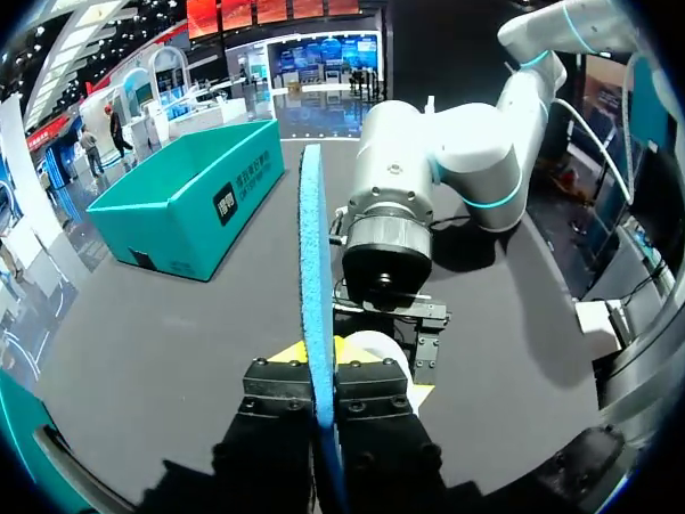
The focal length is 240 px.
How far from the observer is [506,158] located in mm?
200

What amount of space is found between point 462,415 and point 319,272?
241 mm

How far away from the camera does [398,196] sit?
226mm

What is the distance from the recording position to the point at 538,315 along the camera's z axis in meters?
0.27

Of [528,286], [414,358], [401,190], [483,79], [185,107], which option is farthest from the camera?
[185,107]

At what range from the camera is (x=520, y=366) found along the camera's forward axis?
0.717 ft

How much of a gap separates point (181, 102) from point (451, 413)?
5.82 m

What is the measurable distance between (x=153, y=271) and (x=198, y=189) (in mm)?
201

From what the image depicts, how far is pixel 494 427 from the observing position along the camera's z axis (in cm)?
17.3

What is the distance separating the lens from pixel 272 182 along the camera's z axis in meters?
0.52

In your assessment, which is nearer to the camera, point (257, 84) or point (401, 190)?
point (401, 190)

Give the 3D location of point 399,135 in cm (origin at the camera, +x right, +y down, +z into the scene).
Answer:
(6.7, -14.1, 25.0)

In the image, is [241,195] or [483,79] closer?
[241,195]

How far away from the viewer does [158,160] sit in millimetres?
436

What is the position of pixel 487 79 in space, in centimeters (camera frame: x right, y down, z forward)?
(114.7, -136.9, 123.6)

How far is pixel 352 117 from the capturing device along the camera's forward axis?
4.00 m

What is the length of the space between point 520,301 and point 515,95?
328mm

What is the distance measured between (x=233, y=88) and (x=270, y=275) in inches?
229.16

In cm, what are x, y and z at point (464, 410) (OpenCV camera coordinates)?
(13.1, 16.5, 19.5)

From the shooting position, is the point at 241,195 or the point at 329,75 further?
the point at 329,75

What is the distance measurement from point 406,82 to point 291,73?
4.58 metres

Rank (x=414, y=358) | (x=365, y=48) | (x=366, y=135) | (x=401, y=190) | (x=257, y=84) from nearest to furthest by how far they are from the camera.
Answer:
(x=414, y=358) < (x=401, y=190) < (x=366, y=135) < (x=365, y=48) < (x=257, y=84)

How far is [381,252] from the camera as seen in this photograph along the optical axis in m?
0.16
